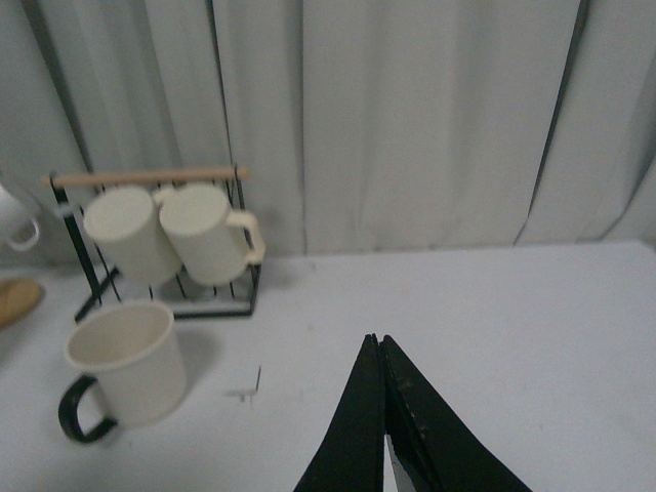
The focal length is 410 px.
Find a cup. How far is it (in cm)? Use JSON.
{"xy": [128, 361], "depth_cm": 33.8}
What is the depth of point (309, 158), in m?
0.542
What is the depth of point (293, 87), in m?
0.491
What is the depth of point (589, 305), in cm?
52.9
